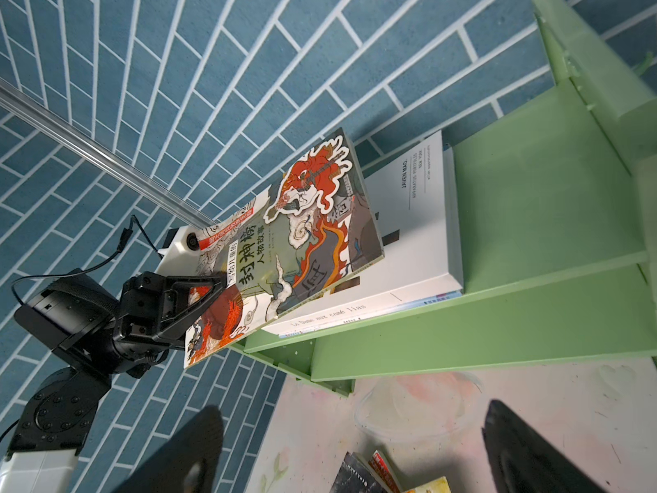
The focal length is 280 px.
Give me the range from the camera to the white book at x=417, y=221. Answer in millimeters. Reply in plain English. Depth: 258mm.
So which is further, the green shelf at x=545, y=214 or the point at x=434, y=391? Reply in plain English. The point at x=434, y=391, by depth.
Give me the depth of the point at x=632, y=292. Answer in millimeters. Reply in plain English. Somewhere near 256mm.
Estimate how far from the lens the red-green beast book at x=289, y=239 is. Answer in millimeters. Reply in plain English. The red-green beast book at x=289, y=239 sits about 261mm away.
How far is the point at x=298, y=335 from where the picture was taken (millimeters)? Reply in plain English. 364mm, roughly.
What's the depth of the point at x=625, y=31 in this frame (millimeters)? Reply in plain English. It's roughly 228mm from the lens.
